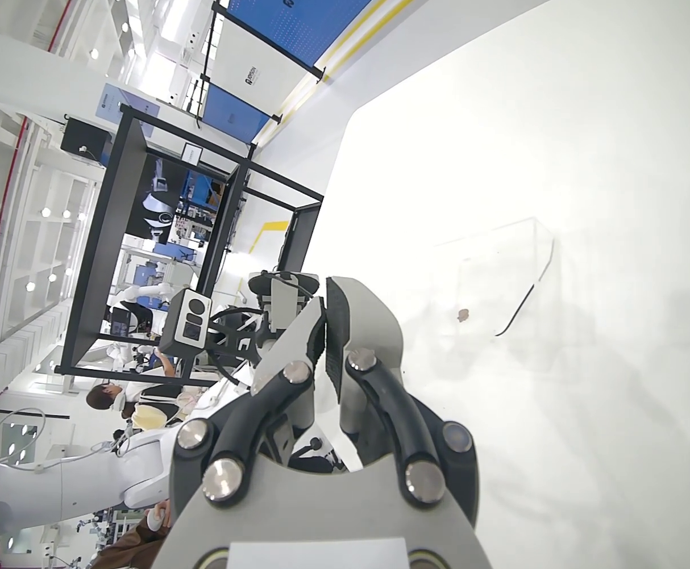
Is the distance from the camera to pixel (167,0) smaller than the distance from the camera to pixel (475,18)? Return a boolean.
false

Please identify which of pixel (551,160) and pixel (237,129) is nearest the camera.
pixel (551,160)

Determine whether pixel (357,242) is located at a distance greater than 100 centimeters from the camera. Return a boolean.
false

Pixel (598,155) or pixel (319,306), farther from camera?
pixel (598,155)

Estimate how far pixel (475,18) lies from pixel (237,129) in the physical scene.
approx. 413.5 centimeters

